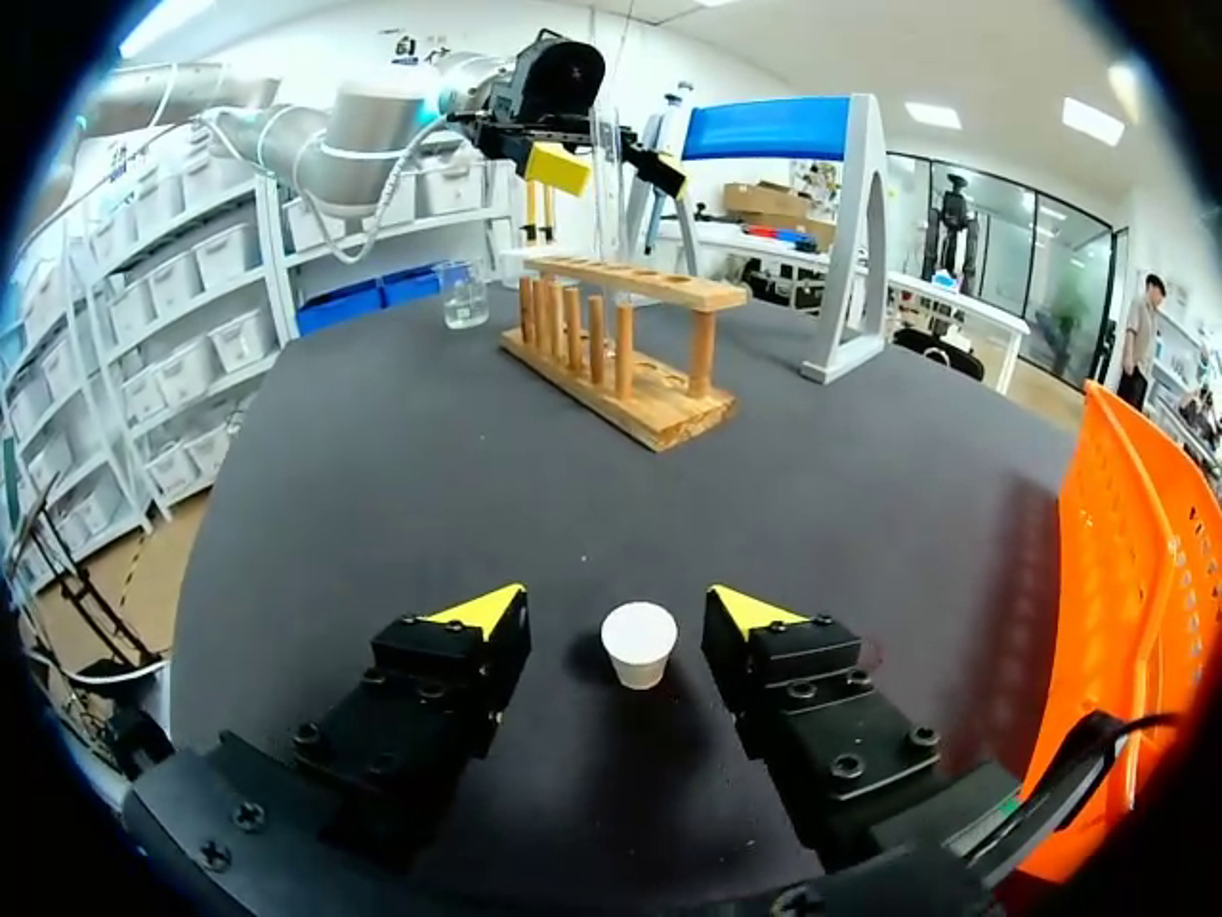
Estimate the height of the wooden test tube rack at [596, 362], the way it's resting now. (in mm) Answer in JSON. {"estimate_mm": 85}
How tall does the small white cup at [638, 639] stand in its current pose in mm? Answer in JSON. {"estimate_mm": 26}
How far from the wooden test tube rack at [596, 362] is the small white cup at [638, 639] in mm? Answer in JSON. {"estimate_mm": 195}
